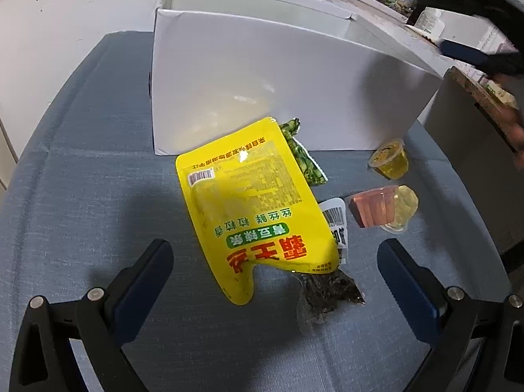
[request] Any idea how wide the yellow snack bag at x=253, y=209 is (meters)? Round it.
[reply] Approximately 0.08 meters.
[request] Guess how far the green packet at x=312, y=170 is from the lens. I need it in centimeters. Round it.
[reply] Approximately 20 centimeters.
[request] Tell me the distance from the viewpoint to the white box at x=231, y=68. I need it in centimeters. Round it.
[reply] Approximately 15 centimeters.
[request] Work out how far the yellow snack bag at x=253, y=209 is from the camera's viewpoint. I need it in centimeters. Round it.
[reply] Approximately 16 centimeters.
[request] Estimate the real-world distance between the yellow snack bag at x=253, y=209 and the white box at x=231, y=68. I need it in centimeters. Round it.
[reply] Approximately 9 centimeters.
